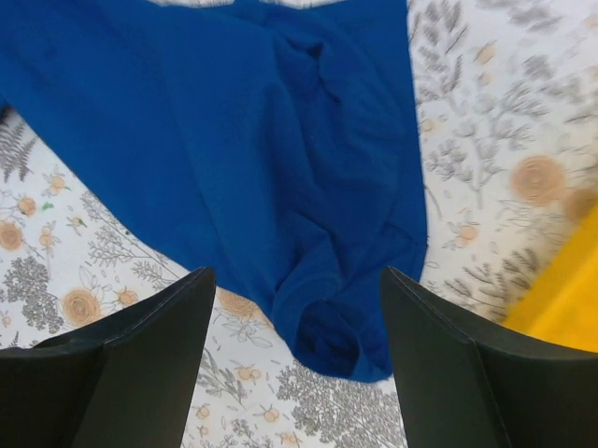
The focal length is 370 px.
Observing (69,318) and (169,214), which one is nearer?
(169,214)

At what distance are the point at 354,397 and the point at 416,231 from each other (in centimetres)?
16.0

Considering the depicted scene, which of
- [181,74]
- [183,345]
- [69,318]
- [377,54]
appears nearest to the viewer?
[183,345]

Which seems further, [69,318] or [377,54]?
[69,318]

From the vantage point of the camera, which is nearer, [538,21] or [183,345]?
[183,345]

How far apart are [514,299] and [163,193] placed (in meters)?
0.311

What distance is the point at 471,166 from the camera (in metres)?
0.295

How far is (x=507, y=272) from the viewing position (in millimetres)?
299

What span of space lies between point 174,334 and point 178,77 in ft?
0.766

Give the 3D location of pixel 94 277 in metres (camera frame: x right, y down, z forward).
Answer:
(-0.203, 0.049, 0.362)

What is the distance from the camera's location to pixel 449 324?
3.42 inches

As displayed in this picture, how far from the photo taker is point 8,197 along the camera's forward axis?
0.369 meters

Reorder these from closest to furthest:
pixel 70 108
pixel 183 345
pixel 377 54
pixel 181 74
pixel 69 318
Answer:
pixel 183 345
pixel 181 74
pixel 377 54
pixel 70 108
pixel 69 318

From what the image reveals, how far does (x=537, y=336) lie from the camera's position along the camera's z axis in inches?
9.58

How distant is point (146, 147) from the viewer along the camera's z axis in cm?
32.1

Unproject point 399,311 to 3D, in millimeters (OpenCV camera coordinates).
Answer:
(33, 27, 120)

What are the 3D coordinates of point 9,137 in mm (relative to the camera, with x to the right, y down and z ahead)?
(-289, -90, 362)

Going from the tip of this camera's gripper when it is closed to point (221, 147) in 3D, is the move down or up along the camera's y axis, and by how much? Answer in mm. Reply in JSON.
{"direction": "up", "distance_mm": 80}

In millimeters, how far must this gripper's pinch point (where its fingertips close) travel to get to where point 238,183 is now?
146

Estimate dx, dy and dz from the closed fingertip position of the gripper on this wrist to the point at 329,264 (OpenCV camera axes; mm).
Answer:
(25, 10, 145)

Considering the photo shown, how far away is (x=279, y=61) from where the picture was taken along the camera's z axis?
0.939 feet

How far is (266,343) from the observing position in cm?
34.0

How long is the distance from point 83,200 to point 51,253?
0.221 ft

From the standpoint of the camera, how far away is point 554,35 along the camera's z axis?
0.276 metres

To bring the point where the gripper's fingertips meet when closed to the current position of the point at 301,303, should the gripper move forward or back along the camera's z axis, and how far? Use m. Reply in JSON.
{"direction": "forward", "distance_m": 0.138}

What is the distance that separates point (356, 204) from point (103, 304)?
0.268 m

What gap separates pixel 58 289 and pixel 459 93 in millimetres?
418
